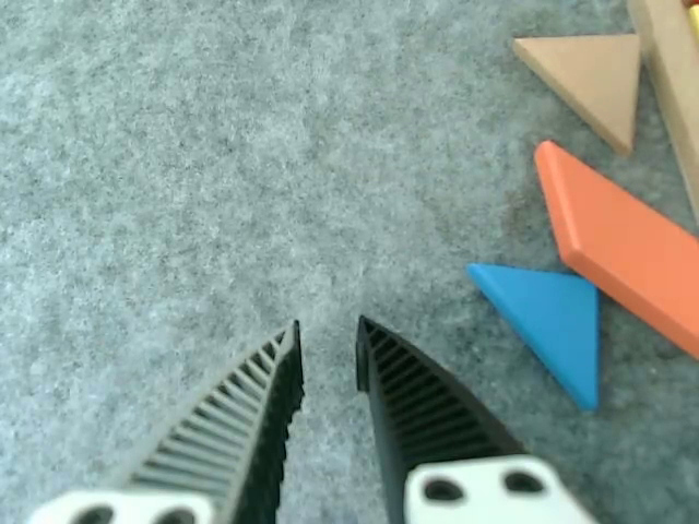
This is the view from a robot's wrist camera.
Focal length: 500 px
the depth at the tan triangle seen at (590,71)? 0.135m.
Distance of the tray seen at (672,66) from the lens? 0.131m, roughly.
What's the depth of the blue triangle seen at (546,321) in this frame? 0.124m from the camera.
